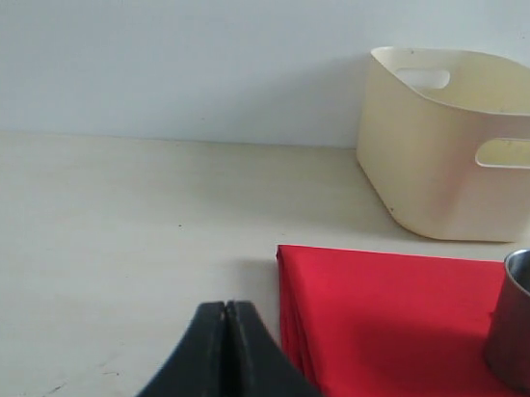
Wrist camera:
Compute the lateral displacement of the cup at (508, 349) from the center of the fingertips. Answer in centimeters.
About 17.9 centimeters to the right, I think.
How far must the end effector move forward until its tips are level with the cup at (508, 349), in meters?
0.152 meters.
